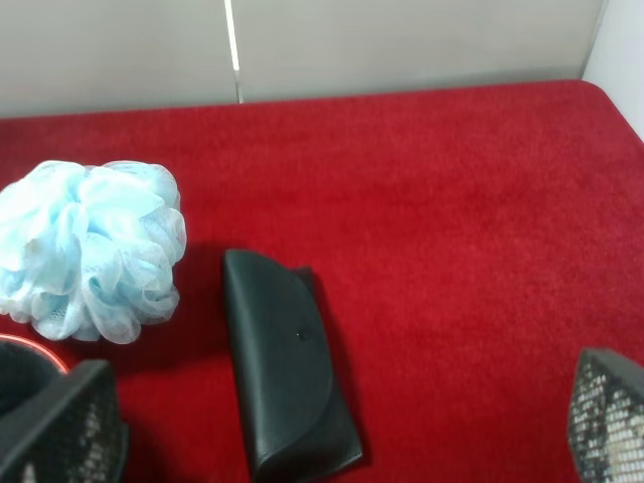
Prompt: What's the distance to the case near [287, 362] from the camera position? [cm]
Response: 39.5 cm.

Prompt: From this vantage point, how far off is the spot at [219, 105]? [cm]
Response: Close to 64.9 cm.

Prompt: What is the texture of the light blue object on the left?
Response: Ruffled, fine mesh

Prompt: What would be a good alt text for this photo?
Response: A light blue mesh bath puff and a black case rest on a red fabric surface between gripper fingertips.

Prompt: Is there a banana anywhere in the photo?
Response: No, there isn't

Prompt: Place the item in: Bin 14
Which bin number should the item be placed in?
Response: Bin 14

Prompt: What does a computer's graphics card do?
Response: It processes and produces the images that are shown on the screen.

